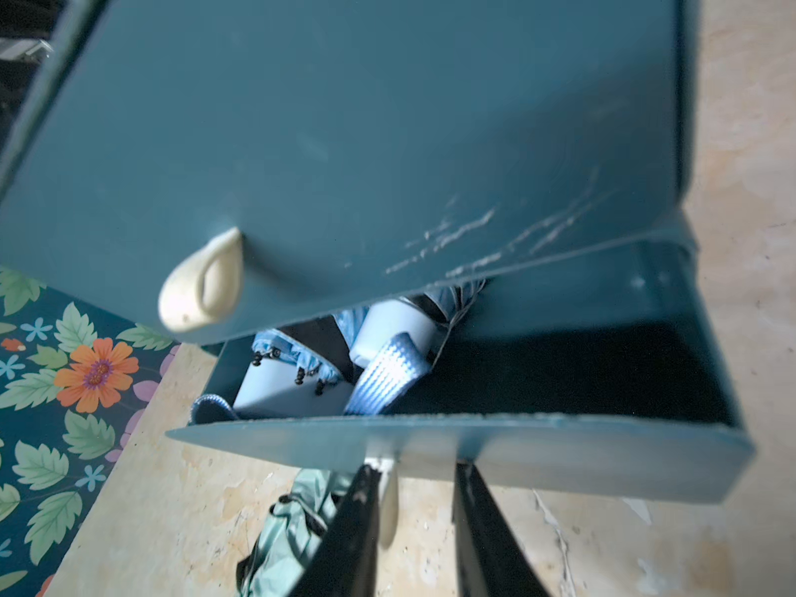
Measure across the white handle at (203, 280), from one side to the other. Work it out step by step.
Actual span ≈ 1.4 cm
Edges: (187, 258), (229, 314)
Span in pixels = √((229 − 187)² + (314 − 258)²) = 70 px
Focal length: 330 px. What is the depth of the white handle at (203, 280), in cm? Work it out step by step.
Depth = focal length × actual span / span in pixels = 330 × 1.4 / 70 = 6.6 cm
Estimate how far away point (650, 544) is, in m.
0.147
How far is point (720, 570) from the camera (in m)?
0.133
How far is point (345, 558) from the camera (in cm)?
6.4
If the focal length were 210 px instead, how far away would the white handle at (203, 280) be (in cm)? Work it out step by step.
Depth = focal length × actual span / span in pixels = 210 × 1.4 / 70 = 4.2 cm
